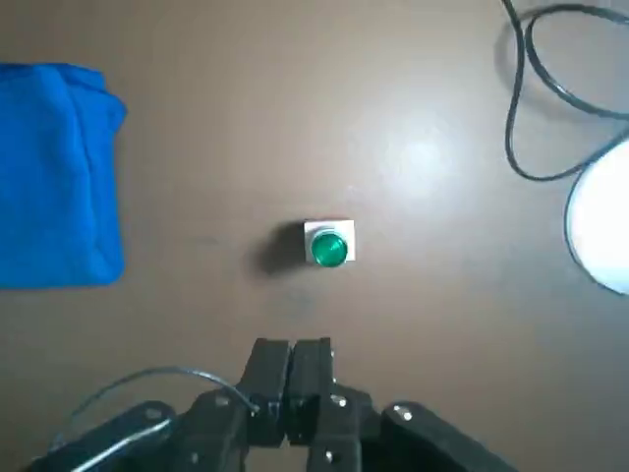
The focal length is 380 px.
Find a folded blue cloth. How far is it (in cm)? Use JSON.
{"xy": [53, 178], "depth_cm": 29.4}
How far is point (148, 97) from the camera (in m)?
0.31
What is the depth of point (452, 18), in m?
0.29
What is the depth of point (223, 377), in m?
0.35
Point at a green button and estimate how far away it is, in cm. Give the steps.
Position in the image: (328, 247)
Opposite edges: (311, 249), (347, 249)
Span in the image = 347 - 311 = 36 px
True span: about 2.4 cm
Depth = focal length * true span / span in the image = 380 * 2.4 / 36 = 25.3 cm
